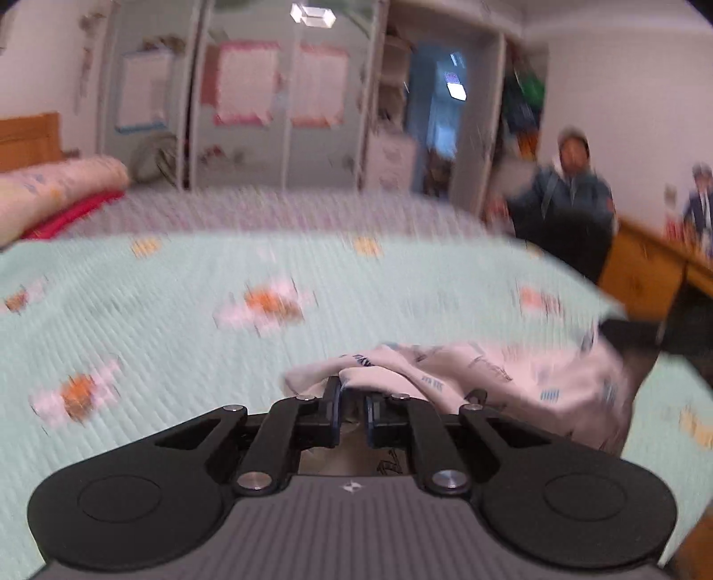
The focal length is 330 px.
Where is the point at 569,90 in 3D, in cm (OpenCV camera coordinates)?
(167.1, -162.5, 172.9)

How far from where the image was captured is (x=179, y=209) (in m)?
1.08

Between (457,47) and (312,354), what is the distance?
11.286 feet

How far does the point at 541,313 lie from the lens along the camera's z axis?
2.057 ft

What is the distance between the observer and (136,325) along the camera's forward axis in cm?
44.1

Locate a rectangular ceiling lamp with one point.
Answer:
(311, 14)

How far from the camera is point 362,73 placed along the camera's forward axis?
207.7 cm

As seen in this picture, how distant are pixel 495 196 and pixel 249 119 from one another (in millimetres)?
2168

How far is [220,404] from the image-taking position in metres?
0.34

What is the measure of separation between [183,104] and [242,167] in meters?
0.69

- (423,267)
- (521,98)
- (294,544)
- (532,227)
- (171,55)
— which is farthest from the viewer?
(521,98)

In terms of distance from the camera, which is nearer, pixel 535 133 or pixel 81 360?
pixel 81 360

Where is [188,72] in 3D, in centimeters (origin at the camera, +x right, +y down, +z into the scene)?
(-118.3, -167.1, 176.0)

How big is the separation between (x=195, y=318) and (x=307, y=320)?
179 mm

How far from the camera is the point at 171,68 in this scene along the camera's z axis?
5.590 feet

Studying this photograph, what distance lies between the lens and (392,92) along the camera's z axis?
243.1 cm

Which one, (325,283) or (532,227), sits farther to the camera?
(532,227)

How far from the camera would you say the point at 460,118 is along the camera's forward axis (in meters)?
2.85
